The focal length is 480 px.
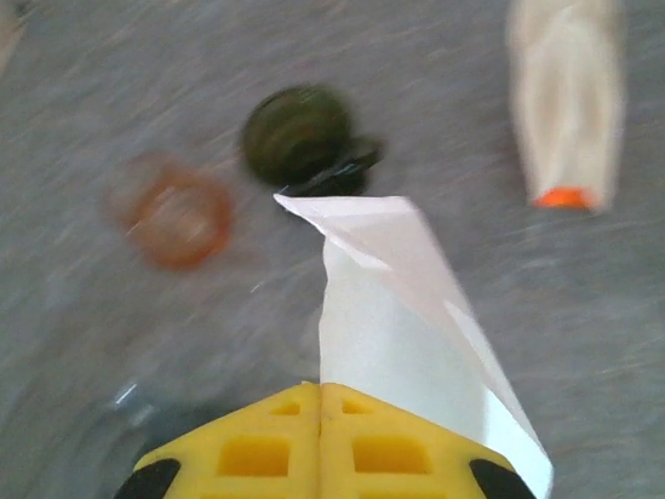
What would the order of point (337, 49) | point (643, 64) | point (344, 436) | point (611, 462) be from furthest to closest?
point (337, 49)
point (643, 64)
point (611, 462)
point (344, 436)

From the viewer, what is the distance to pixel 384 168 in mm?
458

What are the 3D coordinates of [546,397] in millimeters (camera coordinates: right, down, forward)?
(161, 111, 361)

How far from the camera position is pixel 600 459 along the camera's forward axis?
1.117ft

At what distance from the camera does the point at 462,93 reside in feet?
1.521

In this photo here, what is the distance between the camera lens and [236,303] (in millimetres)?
452

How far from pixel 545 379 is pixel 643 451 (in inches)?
2.91

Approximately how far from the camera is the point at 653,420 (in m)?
0.340

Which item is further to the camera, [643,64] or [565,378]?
[643,64]

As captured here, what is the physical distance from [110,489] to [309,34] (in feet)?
1.671

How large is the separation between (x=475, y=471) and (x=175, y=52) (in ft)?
2.089

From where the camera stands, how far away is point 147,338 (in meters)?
0.465

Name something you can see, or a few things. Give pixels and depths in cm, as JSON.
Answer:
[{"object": "green dripper", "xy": [294, 137], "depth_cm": 44.0}]

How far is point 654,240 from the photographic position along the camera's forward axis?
1.235ft

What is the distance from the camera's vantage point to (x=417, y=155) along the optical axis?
454mm

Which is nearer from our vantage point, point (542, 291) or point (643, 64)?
point (542, 291)

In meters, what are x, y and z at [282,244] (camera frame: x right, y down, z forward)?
(-0.048, -0.006, 0.460)

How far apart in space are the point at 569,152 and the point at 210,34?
45.3 cm
